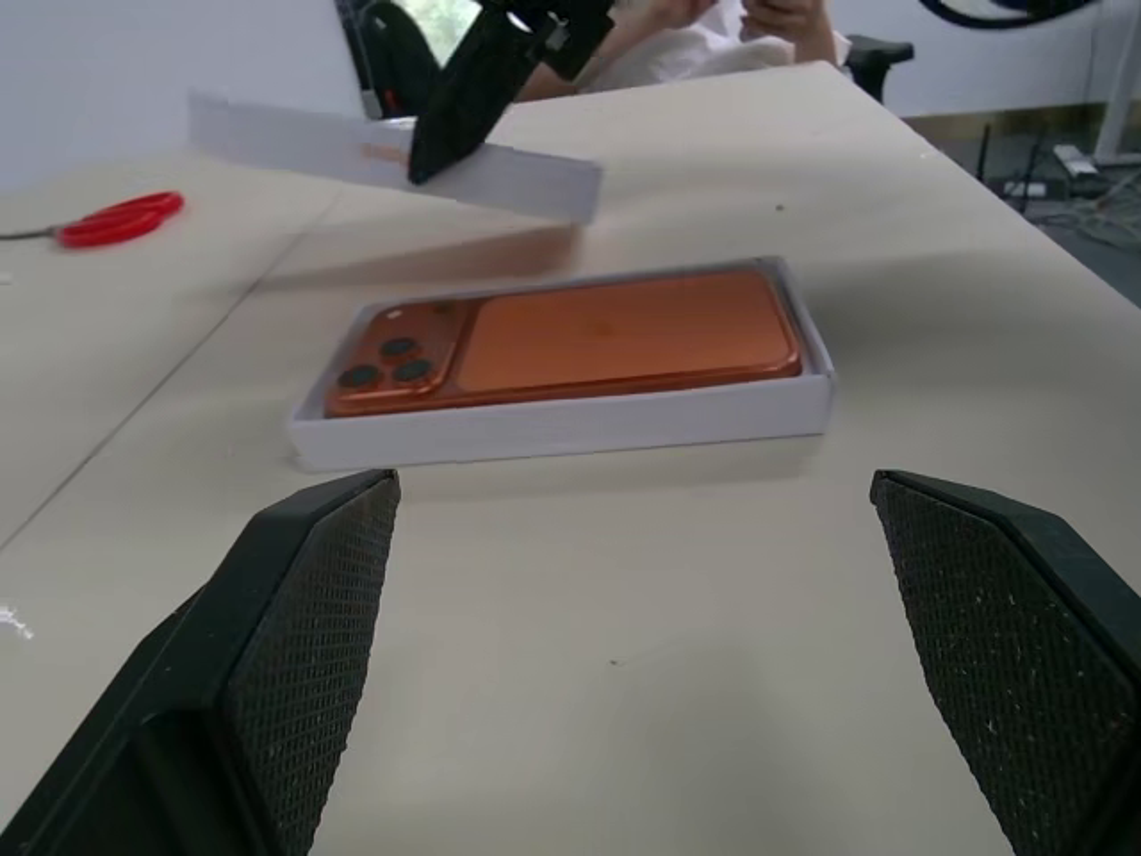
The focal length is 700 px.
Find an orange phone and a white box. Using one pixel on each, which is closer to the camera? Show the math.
Orange phone: at (624, 321), depth ≈ 25.2 cm
White box: at (790, 405), depth ≈ 21.3 cm
Compare the depths: 21.3 < 25.2
Closer: white box
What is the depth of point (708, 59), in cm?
88.6
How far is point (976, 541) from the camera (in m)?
0.08
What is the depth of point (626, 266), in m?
0.33
